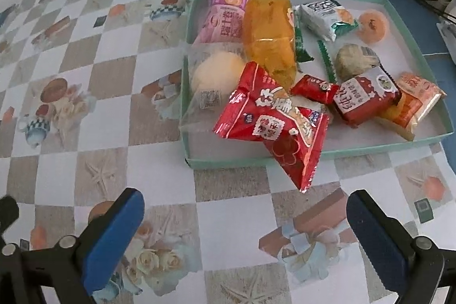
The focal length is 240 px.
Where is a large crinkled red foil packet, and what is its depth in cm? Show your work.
Location: (259, 112)
Edge pixels: (231, 95), (319, 154)
Size in pixels = sqrt((319 - 231)^2 + (154 - 95)^2) = 106 px
Physical size: about 7.9 cm
Depth = focal length * physical size / size in pixels = 240 * 7.9 / 106 = 17.9 cm
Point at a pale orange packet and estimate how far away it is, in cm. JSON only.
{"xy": [420, 94], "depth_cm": 20.8}
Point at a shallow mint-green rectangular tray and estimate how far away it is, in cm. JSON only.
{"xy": [398, 50], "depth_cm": 28.3}
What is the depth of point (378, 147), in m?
0.206
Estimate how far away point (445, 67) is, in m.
0.283
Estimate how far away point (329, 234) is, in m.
0.183
